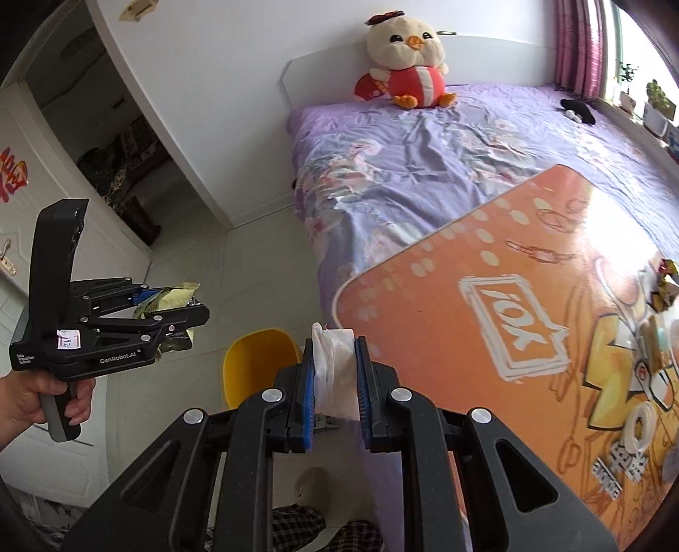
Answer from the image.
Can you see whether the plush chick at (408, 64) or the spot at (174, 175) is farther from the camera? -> spot at (174, 175)
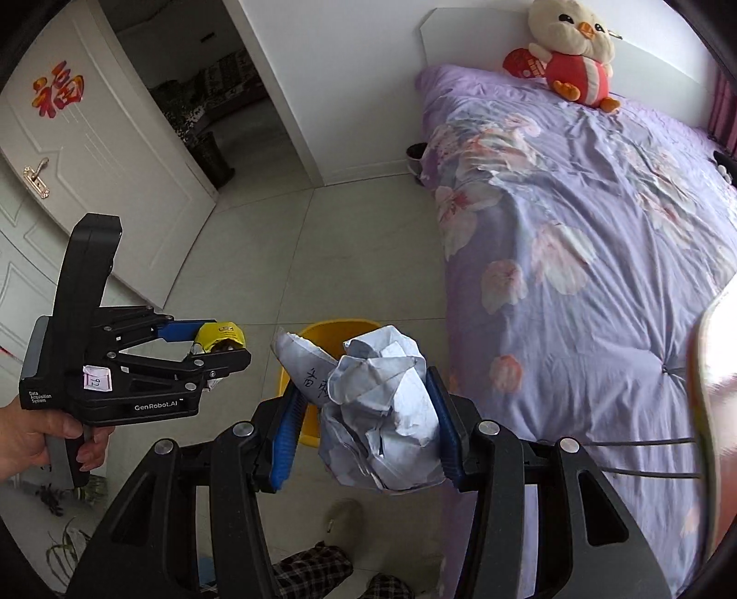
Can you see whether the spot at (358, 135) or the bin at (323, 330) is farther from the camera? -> spot at (358, 135)
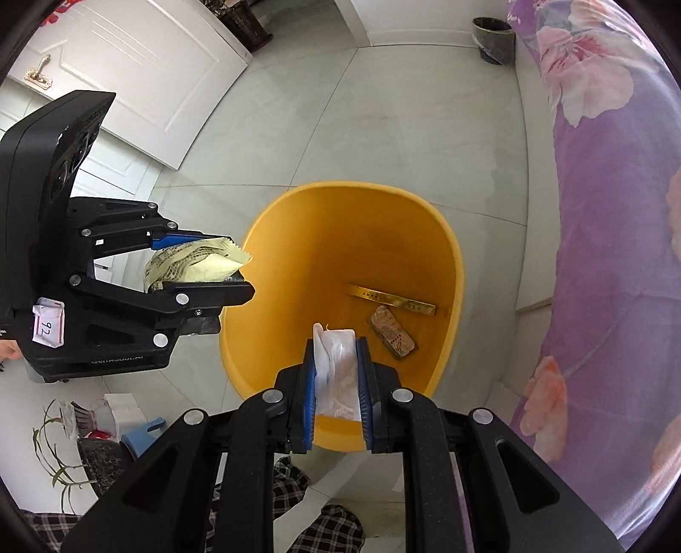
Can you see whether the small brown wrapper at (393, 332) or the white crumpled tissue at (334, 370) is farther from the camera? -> small brown wrapper
